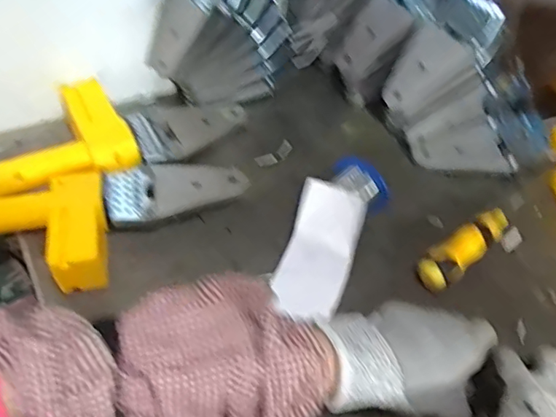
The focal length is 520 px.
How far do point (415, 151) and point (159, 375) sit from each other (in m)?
0.396

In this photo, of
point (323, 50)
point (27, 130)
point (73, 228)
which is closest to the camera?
point (73, 228)

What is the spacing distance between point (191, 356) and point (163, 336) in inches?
0.84

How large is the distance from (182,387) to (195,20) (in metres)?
0.361

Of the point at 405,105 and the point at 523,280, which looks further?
the point at 405,105

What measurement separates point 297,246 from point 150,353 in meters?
0.203

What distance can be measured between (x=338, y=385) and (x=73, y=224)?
0.277 metres

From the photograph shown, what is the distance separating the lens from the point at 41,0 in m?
0.494

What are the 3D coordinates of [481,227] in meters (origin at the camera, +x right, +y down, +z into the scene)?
(0.198, 0.018, 0.515)

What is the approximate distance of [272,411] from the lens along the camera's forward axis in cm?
32.5

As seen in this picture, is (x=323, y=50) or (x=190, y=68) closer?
(x=190, y=68)

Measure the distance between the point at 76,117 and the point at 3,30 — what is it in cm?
10.6

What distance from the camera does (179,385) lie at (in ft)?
0.980

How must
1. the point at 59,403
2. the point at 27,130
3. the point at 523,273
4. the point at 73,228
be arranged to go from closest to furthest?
the point at 59,403
the point at 73,228
the point at 523,273
the point at 27,130

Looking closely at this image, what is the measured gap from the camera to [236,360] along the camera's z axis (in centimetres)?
31.4

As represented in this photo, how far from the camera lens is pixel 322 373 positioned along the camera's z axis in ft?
1.066

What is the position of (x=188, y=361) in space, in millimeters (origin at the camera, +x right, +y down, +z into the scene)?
(-54, 92, 308)

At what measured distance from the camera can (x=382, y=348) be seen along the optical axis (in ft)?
1.135

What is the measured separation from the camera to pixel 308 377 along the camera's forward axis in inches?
12.56

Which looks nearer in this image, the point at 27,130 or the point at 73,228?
the point at 73,228

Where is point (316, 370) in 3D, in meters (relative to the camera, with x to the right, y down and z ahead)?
(0.024, 0.101, 0.324)

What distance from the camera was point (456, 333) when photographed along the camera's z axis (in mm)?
395

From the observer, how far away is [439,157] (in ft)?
1.903
